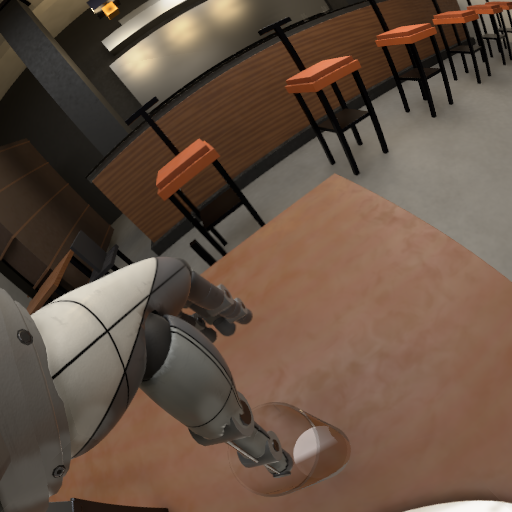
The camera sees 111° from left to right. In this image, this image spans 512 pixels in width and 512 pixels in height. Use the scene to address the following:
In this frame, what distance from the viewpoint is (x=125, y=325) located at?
0.218 feet

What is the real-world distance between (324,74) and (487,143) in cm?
121.6

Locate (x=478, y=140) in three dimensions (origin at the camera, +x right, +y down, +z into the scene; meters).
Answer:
(1.556, -0.808, 1.250)

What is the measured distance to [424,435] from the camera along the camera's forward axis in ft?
0.544

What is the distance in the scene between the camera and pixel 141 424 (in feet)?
1.140

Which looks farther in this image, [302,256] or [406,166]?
[406,166]

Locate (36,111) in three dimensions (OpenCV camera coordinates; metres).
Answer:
(-4.703, -3.096, 3.638)

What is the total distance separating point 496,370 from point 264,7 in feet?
21.426

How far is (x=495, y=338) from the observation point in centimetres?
17.6

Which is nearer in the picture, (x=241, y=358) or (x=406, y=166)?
(x=241, y=358)

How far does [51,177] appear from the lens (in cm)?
318.4

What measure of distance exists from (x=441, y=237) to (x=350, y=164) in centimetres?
160.6

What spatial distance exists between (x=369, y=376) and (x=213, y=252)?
6.361ft

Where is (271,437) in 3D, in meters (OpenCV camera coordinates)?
(0.008, 0.094, 0.114)

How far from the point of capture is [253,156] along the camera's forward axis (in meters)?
2.524

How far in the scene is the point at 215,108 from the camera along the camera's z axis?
2.160 metres

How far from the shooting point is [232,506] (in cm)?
20.1

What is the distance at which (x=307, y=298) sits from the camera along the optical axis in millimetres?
350

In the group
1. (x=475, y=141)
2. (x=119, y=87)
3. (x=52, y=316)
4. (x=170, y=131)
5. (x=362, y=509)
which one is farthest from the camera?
(x=119, y=87)

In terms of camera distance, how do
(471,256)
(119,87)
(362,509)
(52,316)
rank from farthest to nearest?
1. (119,87)
2. (471,256)
3. (362,509)
4. (52,316)

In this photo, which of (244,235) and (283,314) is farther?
(244,235)

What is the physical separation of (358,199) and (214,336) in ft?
1.100

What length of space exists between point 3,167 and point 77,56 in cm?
322.2
